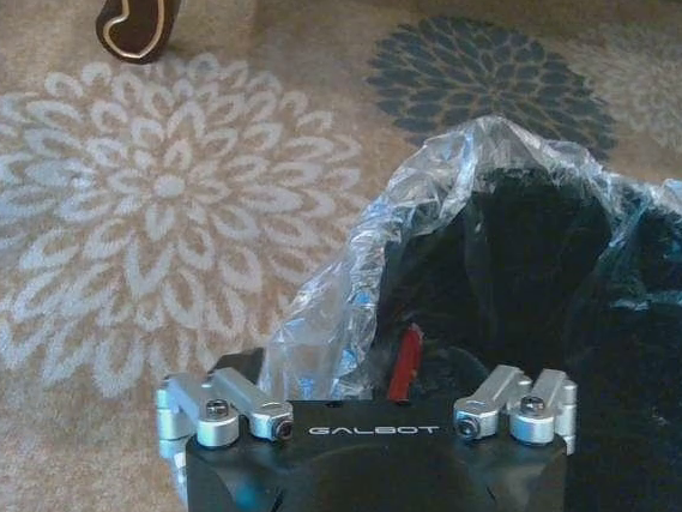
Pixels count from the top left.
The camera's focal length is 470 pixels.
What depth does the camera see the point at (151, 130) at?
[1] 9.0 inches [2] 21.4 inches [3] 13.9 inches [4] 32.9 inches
2

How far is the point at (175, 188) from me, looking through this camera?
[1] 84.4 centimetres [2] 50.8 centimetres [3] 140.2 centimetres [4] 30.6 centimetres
2

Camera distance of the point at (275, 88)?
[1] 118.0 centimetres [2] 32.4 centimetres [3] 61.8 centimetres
3

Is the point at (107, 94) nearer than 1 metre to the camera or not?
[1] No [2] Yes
2

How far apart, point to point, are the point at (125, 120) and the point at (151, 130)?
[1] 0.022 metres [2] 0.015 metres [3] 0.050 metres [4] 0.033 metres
4

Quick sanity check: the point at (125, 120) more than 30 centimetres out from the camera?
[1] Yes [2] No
1

